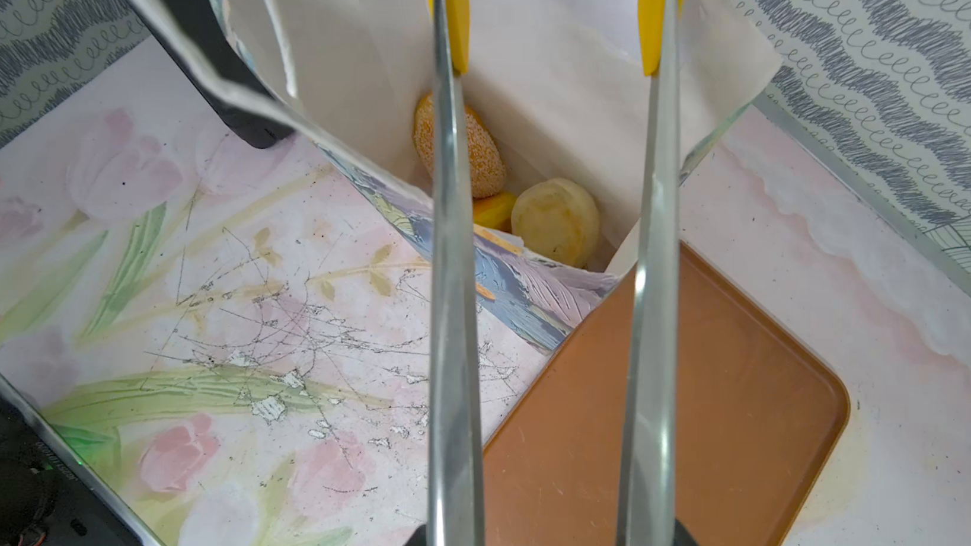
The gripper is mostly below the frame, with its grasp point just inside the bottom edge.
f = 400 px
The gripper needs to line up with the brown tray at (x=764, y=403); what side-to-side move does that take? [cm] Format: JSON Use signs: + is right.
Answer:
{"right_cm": 22.1}
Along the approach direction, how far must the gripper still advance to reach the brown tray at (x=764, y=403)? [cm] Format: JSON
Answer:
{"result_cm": 26.5}
